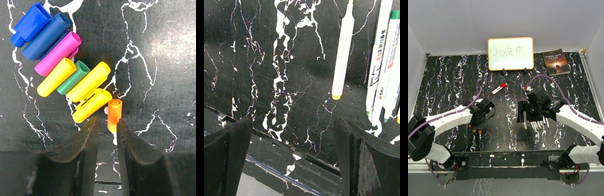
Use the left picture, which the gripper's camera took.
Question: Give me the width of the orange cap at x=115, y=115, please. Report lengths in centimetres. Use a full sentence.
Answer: The orange cap at x=115, y=115 has a width of 1.3 centimetres.

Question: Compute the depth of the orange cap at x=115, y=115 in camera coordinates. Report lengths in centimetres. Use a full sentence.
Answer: The z-distance from the camera to the orange cap at x=115, y=115 is 15.6 centimetres.

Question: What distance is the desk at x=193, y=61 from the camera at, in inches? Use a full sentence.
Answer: The z-distance from the camera to the desk at x=193, y=61 is 5.2 inches.

